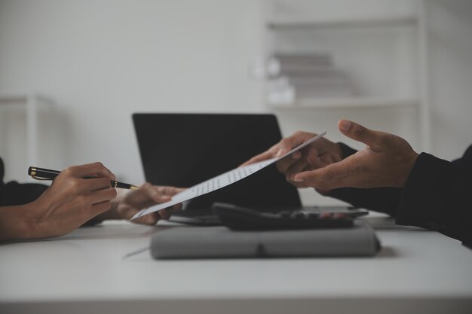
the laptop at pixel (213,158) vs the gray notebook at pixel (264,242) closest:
gray notebook
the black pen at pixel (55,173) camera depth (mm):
921
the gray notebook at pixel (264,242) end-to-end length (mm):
233
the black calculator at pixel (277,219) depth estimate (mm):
699
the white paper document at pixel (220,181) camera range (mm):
901
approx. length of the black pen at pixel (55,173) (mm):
152
